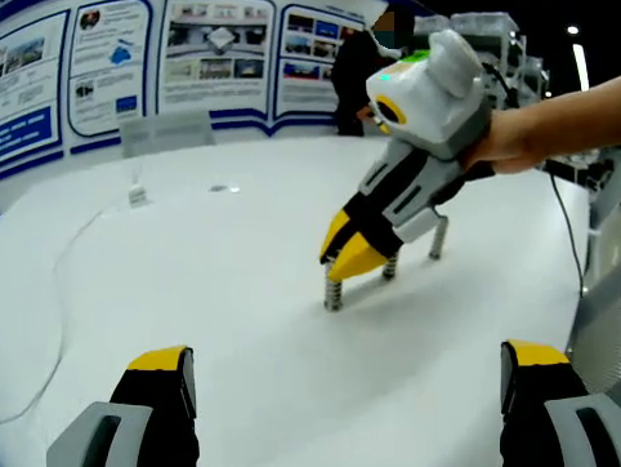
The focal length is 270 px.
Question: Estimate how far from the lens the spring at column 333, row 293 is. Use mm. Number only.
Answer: 238

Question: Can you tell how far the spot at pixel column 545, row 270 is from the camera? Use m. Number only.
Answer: 0.292

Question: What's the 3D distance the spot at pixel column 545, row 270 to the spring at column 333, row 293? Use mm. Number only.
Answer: 331

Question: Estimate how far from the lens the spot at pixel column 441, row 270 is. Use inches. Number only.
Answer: 12.1

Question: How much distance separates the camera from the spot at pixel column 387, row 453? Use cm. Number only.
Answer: 12.5

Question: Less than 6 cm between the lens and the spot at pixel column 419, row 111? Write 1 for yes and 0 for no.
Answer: 0

